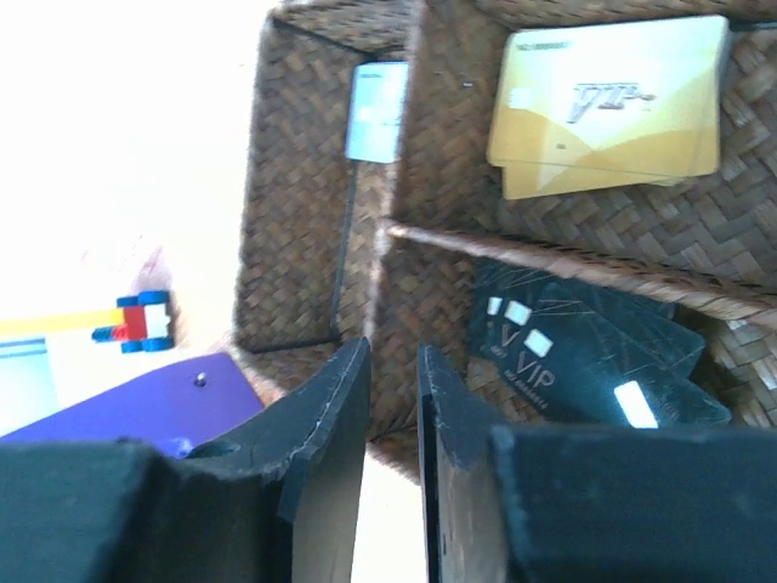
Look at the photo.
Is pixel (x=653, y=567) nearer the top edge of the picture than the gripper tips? No.
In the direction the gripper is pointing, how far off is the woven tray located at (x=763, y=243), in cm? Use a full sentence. Projected onto the approach axis, the distance from the fingertips to the woven tray comes to 5.4 centimeters.
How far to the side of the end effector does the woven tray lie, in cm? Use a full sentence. The side-to-side move that centers the gripper on the woven tray is 13.5 centimeters right.
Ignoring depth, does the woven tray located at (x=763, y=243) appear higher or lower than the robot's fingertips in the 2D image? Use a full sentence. The woven tray located at (x=763, y=243) is higher in the 2D image.
